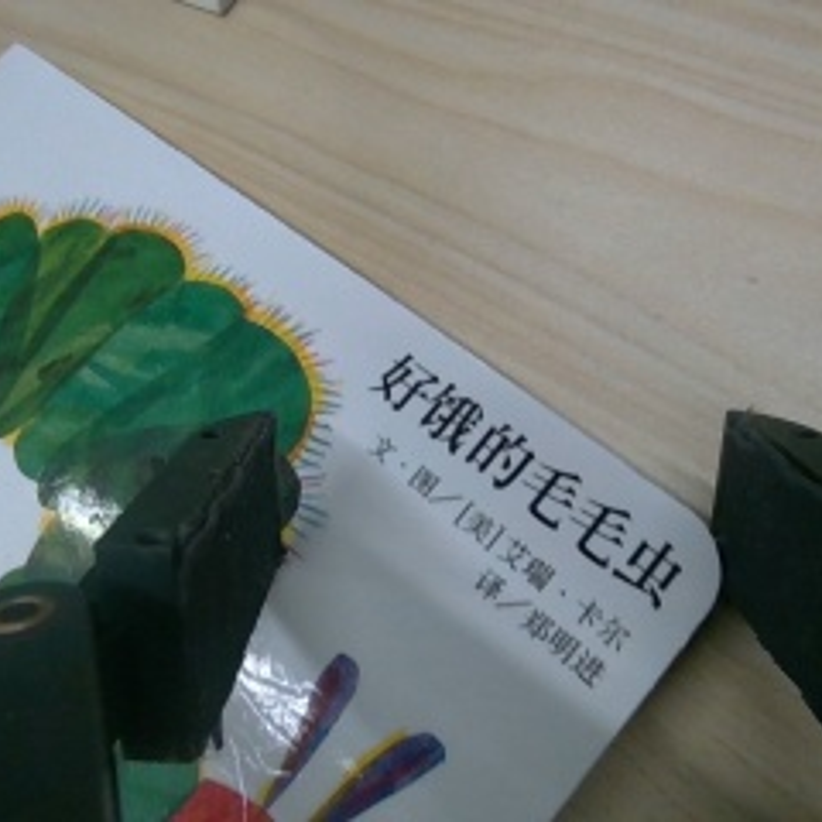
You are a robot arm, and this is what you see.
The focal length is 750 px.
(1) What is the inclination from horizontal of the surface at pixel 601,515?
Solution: 1 degree
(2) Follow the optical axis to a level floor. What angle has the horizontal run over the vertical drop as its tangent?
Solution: 26 degrees
